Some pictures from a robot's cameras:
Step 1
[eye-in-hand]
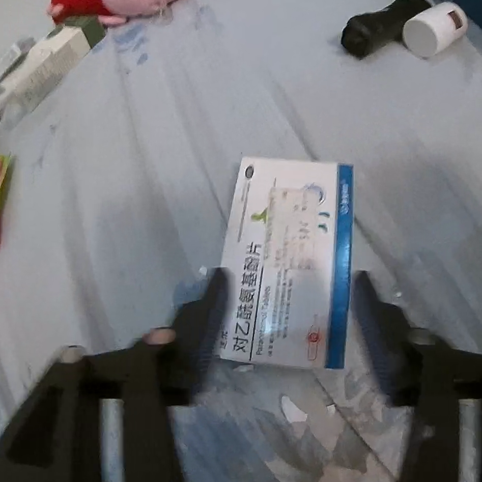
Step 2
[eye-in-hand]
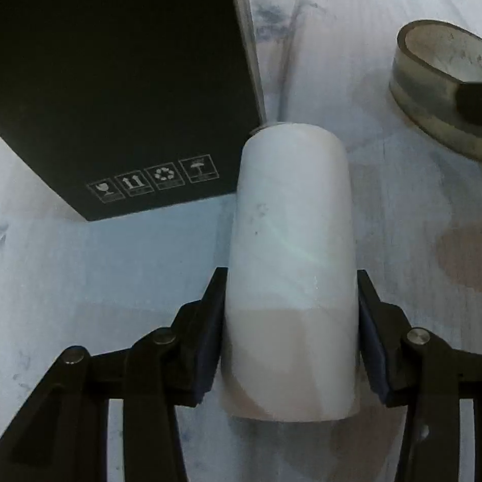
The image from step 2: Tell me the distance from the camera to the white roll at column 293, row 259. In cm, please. 8.8 cm
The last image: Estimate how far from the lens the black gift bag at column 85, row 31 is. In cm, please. 7.1 cm
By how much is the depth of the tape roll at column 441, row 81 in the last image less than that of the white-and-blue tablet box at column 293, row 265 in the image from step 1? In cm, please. 3.4 cm
